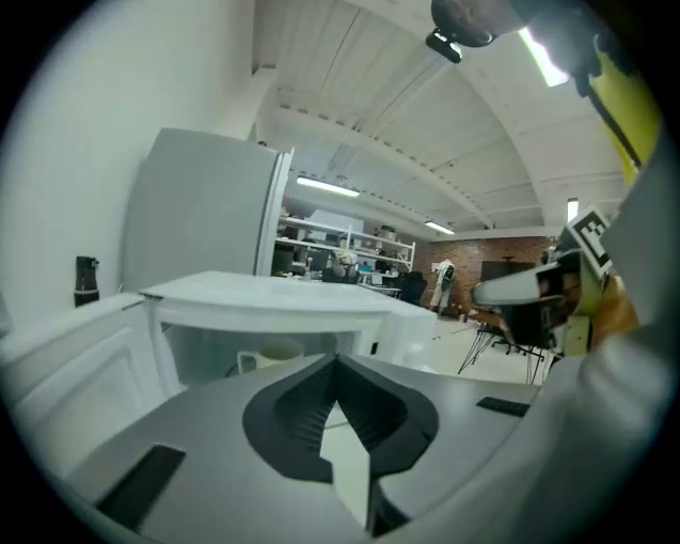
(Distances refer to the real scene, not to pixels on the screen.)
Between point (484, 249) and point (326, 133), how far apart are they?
472.4 cm

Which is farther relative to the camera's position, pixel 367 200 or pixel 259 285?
pixel 367 200

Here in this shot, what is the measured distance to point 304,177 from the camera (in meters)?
2.523

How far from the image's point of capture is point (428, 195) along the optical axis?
3.063 metres

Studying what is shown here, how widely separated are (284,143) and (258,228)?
8.618 ft

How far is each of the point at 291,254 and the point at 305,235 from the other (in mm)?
792

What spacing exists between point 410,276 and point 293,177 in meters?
3.286

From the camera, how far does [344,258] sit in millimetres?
1938

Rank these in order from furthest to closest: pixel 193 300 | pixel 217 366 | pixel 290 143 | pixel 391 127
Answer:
pixel 290 143, pixel 391 127, pixel 217 366, pixel 193 300

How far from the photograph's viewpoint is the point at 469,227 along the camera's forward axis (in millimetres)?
3898

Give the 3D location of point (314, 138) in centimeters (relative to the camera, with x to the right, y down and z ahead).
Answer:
(-38.7, -202.6, 202.5)

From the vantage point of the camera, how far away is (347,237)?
352.3cm

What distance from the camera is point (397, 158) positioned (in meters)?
2.069

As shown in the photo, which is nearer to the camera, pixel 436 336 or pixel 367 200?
pixel 436 336

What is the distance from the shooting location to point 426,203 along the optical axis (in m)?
3.469

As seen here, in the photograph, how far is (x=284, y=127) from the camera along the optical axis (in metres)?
1.798

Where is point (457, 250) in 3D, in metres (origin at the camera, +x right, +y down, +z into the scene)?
(3.550, -0.645, 4.248)

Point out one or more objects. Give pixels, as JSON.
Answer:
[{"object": "white cup", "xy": [265, 357]}]
